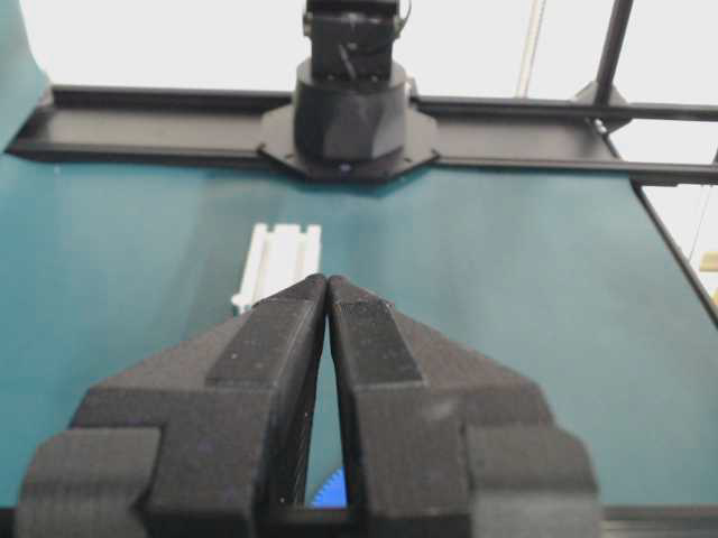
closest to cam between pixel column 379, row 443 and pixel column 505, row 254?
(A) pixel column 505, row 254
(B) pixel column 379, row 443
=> B
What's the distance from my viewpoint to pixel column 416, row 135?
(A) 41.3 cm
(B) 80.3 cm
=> B
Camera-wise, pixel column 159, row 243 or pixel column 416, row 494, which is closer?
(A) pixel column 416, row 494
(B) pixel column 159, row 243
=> A
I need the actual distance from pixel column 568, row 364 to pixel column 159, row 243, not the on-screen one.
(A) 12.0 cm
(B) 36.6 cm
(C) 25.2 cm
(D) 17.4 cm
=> B
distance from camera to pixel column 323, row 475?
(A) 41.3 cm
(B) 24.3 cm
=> A
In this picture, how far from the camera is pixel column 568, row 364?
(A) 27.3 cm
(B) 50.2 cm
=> B
